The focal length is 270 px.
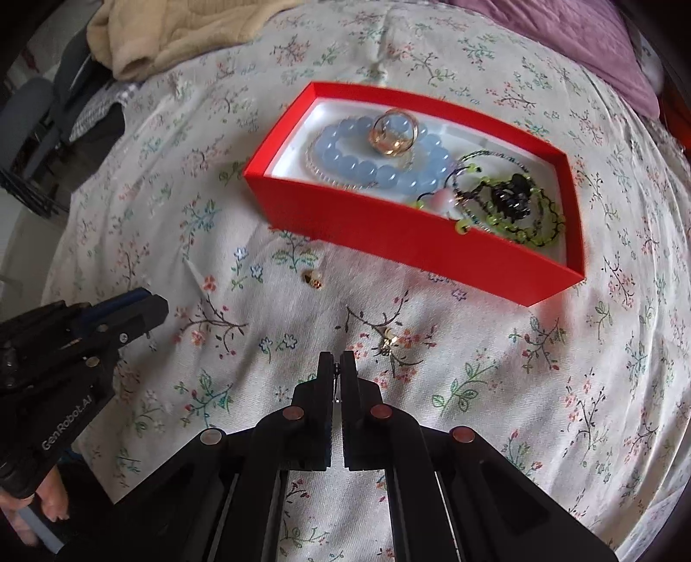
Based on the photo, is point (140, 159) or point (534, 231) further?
point (140, 159)

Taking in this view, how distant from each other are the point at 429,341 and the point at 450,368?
0.02 metres

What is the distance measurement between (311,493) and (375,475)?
38 millimetres

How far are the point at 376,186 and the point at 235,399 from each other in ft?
0.47

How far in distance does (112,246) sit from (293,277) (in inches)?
8.34

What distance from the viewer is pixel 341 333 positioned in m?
0.15

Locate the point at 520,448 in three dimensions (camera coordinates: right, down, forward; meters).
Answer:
(0.111, 0.095, 0.113)

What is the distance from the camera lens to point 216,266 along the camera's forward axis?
6.32 inches

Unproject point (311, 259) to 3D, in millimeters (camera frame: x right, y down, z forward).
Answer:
(-17, -20, 161)

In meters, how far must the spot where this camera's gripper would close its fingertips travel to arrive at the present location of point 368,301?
0.04

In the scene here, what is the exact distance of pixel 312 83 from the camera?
0.14 metres

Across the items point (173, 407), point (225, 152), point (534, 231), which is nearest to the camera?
point (534, 231)

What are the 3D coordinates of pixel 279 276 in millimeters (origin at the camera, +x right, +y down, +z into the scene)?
(-37, -10, 160)

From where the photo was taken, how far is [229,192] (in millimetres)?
175

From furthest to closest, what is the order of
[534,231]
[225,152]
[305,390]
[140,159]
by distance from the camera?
1. [140,159]
2. [225,152]
3. [534,231]
4. [305,390]

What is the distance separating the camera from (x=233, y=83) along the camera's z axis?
0.24 metres

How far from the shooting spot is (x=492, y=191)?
121 millimetres

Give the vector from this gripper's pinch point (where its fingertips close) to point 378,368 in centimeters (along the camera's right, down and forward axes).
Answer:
(2.1, 0.5, 1.3)

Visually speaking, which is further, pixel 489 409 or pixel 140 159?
pixel 140 159

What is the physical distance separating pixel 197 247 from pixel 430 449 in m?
0.18

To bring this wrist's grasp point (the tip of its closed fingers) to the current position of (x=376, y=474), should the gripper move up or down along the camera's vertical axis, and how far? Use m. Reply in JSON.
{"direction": "down", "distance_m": 0.064}

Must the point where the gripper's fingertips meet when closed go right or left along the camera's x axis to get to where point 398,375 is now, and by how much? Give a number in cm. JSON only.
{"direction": "right", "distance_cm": 3.2}

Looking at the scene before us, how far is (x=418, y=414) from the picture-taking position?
131mm

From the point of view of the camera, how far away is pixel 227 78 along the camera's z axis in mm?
255

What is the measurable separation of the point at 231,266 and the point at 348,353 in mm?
97

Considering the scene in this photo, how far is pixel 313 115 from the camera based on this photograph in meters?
0.15
